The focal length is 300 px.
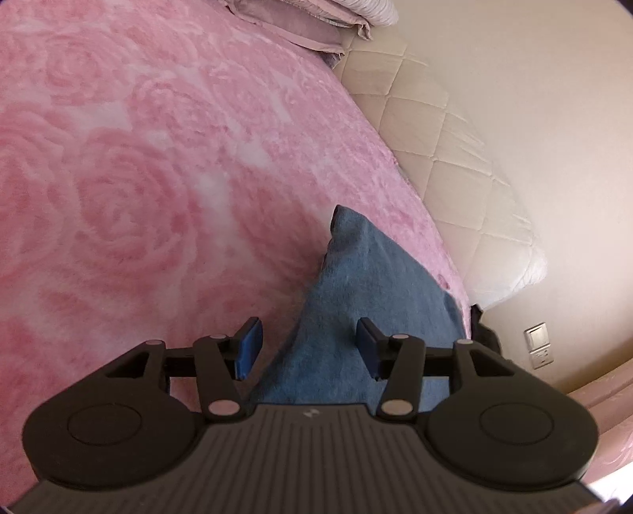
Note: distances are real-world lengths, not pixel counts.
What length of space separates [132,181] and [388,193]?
0.477 m

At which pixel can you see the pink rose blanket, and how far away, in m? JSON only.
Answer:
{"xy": [139, 178], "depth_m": 0.171}

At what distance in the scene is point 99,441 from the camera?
4.1 centimetres

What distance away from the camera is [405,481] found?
0.039 m

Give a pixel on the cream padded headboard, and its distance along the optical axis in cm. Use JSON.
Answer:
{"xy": [435, 138], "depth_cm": 69.1}

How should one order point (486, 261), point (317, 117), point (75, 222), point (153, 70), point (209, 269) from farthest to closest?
1. point (486, 261)
2. point (317, 117)
3. point (153, 70)
4. point (209, 269)
5. point (75, 222)

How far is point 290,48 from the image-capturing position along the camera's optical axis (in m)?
0.563

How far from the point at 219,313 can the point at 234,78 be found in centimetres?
30.5

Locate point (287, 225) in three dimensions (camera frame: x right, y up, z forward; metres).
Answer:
(-0.022, 0.026, 0.276)

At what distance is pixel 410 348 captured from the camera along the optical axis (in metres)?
0.094

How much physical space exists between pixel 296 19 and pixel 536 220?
35.26 inches

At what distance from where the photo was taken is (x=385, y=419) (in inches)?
2.32

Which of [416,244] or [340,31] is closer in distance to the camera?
[416,244]

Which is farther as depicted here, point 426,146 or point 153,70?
point 426,146

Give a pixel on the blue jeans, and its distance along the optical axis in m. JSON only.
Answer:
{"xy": [356, 301], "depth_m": 0.189}

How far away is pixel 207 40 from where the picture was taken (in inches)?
12.52

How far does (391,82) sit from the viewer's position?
0.717 m

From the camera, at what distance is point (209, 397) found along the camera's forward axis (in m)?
0.066

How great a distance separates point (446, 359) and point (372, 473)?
6.1 centimetres

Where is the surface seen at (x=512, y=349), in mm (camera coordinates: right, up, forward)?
(704, -337, 823)
